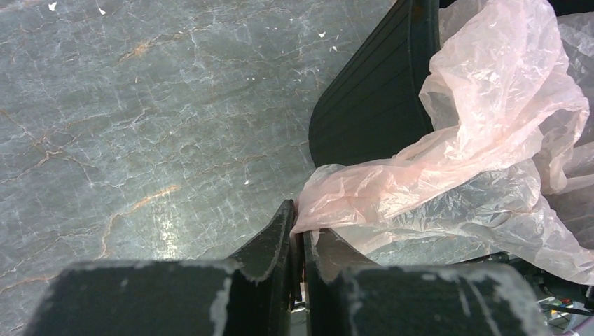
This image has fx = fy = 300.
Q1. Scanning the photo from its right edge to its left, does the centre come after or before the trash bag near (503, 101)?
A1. After.

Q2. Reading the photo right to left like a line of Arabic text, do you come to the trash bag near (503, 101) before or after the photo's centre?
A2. Before.

